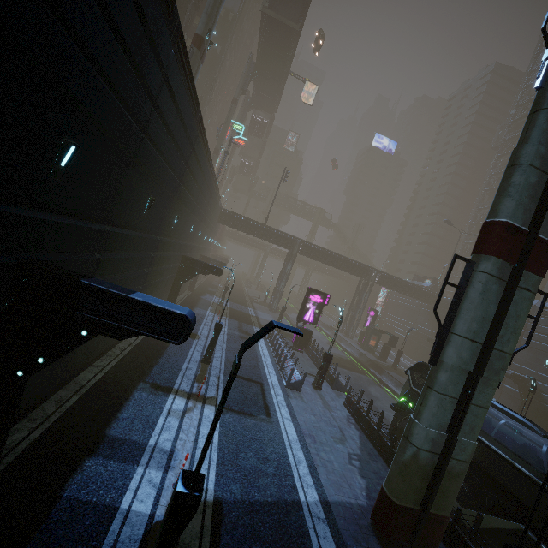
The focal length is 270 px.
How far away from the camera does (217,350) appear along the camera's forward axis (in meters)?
18.6

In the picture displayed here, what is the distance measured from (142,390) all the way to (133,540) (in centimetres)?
584

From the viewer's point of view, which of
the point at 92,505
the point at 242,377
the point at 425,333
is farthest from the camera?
the point at 425,333

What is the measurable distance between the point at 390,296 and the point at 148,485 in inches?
2388

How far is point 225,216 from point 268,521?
37098 mm

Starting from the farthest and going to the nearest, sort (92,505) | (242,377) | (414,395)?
(242,377) → (414,395) → (92,505)

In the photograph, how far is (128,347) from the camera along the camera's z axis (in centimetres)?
1438

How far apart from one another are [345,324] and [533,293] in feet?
129

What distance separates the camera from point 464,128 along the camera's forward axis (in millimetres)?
79188

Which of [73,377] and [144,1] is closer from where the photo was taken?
[144,1]

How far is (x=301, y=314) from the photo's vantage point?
2558 centimetres

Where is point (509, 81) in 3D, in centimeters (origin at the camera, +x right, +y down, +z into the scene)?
(6769, -5516, 7862)

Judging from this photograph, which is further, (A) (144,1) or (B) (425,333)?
(B) (425,333)

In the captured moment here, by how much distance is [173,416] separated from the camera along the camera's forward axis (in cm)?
1031

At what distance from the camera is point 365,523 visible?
865 cm

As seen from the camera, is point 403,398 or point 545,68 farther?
point 403,398

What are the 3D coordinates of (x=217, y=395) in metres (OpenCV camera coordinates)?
(-2.65, 5.73, 12.96)

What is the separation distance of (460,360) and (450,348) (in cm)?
40

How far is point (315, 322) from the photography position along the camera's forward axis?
25.8m

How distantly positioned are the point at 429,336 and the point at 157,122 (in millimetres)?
50118

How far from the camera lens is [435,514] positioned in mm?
8422

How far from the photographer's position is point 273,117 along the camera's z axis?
62.4 metres

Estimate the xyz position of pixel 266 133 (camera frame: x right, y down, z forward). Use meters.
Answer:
(-1.75, -33.80, 65.75)
